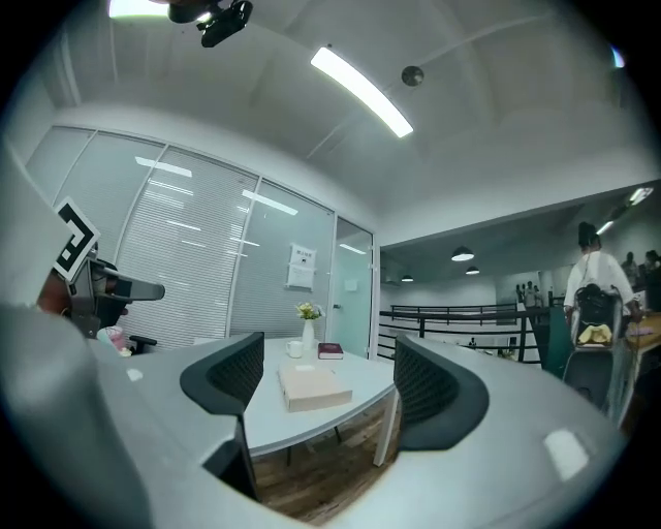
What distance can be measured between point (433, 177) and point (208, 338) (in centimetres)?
344.1

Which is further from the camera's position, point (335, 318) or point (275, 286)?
point (335, 318)

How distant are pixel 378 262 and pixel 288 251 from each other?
1.56 m

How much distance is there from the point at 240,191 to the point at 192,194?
0.46 meters

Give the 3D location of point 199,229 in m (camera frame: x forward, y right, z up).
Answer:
(1.116, -1.112, 0.261)

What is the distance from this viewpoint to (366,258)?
2465mm

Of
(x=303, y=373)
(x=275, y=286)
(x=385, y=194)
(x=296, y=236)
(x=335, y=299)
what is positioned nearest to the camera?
(x=303, y=373)

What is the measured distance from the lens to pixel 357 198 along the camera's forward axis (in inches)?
96.49

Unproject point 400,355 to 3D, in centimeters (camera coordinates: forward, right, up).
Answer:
(7.6, 4.0, -5.4)

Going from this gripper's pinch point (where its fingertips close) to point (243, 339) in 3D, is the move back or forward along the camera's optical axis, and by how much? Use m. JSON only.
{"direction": "back", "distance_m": 0.034}

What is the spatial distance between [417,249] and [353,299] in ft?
10.89

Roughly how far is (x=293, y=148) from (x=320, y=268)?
1633mm

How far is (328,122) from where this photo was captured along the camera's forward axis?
1645mm

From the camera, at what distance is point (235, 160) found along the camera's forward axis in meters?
1.35

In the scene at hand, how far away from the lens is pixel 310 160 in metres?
1.95

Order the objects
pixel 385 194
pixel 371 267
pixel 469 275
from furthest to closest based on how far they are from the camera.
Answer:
pixel 469 275 > pixel 385 194 > pixel 371 267

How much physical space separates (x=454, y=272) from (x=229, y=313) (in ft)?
20.99

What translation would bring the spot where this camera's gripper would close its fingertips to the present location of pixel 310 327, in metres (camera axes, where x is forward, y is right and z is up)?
(0.975, -0.126, -0.434)

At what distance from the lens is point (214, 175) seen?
121.6 cm

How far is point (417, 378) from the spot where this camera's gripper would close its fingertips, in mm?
69

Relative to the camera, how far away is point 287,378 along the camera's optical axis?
51.7 centimetres

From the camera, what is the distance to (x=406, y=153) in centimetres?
204.8

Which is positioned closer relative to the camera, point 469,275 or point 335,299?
point 335,299

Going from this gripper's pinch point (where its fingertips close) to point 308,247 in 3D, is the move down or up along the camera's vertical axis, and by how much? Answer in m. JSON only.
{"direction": "up", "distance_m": 0.199}

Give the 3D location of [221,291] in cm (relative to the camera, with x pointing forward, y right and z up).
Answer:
(117.7, -91.8, -27.3)

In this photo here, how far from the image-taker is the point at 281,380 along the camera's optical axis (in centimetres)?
53.8

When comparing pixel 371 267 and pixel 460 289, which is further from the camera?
pixel 460 289
